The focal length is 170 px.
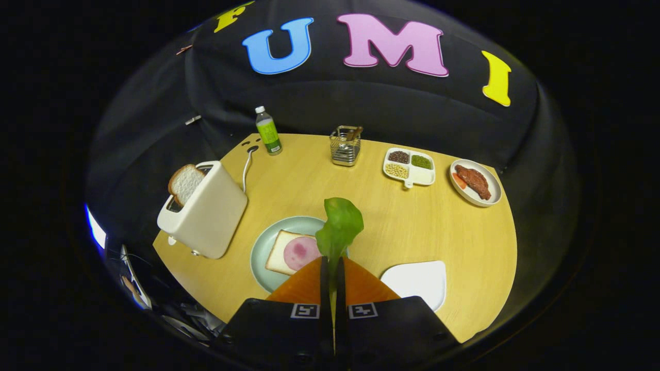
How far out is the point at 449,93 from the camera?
397 mm

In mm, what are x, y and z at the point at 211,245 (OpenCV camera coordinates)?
(-275, 134, 285)

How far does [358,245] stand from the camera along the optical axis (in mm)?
340

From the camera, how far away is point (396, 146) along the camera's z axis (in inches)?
23.57

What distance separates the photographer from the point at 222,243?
1.048 ft

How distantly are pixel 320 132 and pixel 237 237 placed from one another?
59.7cm

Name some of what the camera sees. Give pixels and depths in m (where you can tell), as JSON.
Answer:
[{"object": "plate", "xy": [263, 247], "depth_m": 0.325}, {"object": "greens", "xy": [339, 226]}]

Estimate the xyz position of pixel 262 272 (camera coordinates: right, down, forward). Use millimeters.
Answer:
(-145, 183, 280)

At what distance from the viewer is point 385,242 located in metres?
0.34

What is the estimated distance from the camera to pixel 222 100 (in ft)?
2.15

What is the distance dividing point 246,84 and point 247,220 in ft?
2.37

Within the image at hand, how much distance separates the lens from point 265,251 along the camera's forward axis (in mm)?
321

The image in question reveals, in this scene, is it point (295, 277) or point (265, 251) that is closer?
point (295, 277)

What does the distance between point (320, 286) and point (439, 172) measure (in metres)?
0.53

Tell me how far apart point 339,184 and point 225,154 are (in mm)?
914

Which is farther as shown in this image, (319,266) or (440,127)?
(440,127)

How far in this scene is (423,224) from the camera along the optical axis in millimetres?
357

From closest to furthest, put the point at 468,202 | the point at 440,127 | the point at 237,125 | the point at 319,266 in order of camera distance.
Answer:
the point at 319,266
the point at 468,202
the point at 440,127
the point at 237,125
